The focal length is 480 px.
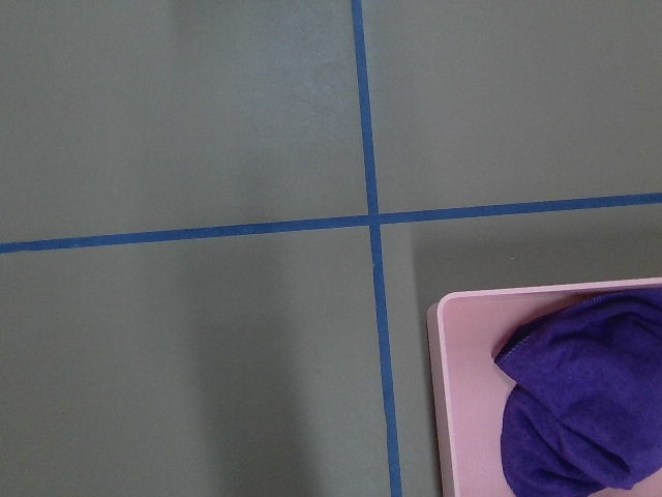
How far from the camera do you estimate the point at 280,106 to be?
1.549 ft

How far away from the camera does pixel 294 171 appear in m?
0.465

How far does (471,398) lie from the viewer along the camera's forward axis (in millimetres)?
439

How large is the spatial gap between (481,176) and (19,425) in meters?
0.497

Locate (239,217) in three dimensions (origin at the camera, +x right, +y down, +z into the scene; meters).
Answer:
(-0.090, -0.028, 0.462)

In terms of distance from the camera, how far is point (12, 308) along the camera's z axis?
1.503ft

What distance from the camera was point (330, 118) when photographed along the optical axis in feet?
1.541

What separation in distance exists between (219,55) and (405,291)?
29.7 centimetres

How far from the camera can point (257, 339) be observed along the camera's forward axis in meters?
0.449

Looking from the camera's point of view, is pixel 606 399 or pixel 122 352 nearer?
pixel 606 399

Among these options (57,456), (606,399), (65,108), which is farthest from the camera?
(65,108)

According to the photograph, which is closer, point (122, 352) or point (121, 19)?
point (122, 352)

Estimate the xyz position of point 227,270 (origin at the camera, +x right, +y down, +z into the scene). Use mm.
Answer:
(-101, 23, 457)

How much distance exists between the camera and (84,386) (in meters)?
0.449

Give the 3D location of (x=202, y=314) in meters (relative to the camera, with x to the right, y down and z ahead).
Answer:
(-0.123, 0.064, 0.453)

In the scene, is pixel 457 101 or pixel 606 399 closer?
pixel 606 399

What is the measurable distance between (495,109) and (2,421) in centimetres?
55.7

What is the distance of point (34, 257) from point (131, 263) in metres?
0.096

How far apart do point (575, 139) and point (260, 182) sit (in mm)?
308

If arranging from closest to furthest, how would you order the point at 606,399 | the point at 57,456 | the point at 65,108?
the point at 606,399
the point at 57,456
the point at 65,108

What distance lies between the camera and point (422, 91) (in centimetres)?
47.0

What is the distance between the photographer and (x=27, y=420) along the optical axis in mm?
447

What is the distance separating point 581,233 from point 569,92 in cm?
13.9
